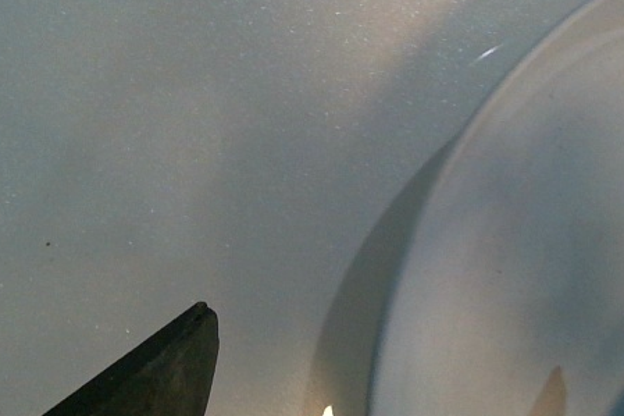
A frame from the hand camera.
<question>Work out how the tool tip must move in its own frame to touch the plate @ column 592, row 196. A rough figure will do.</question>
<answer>4 centimetres right, 1 centimetre up and 4 centimetres forward to reach the plate @ column 592, row 196.</answer>
